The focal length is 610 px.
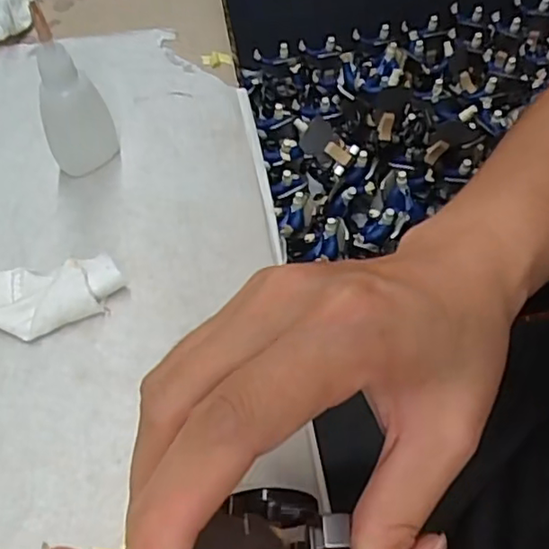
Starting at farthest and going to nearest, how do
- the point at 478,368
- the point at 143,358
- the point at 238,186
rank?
the point at 238,186 > the point at 143,358 > the point at 478,368

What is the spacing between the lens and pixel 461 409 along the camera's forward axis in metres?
0.154

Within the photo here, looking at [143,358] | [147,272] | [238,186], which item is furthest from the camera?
[238,186]

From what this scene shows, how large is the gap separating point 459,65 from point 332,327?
621 mm

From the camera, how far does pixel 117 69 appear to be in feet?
1.203

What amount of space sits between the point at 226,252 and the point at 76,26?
0.222 meters

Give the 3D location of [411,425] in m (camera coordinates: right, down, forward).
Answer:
(0.035, 0.038, 0.154)

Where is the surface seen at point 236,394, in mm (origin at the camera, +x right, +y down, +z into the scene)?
(-8, 25, 125)

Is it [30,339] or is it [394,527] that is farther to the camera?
[30,339]

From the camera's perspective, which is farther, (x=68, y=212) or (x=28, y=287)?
(x=68, y=212)

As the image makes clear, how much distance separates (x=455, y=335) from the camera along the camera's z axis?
0.154 meters

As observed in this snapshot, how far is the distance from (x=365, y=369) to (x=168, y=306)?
15.0cm

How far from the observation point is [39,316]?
262 mm

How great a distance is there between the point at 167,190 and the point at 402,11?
0.523 m

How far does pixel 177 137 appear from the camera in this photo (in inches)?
13.21

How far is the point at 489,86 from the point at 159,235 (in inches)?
18.38

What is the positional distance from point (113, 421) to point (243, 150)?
16.0 cm

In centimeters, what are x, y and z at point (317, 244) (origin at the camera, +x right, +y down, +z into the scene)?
(3.9, -2.7, 56.0)

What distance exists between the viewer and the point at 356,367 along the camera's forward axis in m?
0.134

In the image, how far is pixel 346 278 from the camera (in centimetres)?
14.8

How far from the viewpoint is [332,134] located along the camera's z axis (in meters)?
0.584

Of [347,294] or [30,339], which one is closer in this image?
[347,294]

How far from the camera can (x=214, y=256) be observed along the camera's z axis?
28.5 centimetres
